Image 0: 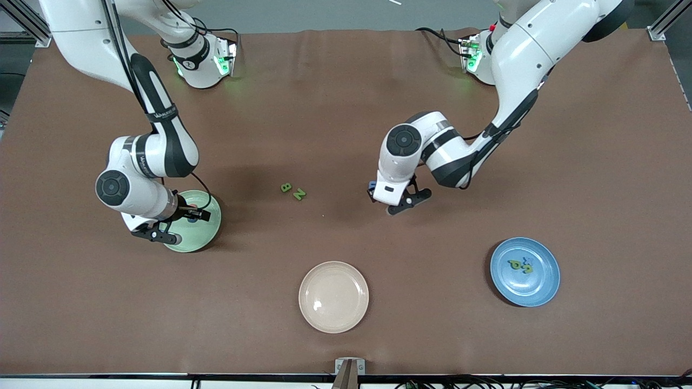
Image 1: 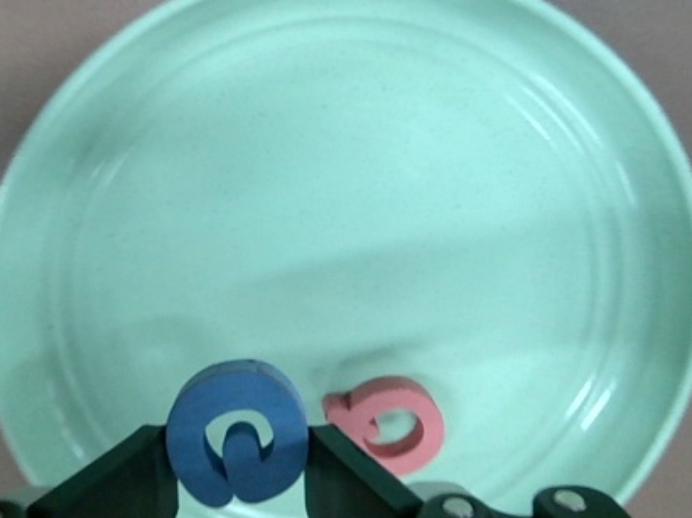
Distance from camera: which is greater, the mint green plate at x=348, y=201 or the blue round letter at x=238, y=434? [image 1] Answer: mint green plate
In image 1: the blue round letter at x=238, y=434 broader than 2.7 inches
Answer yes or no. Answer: no
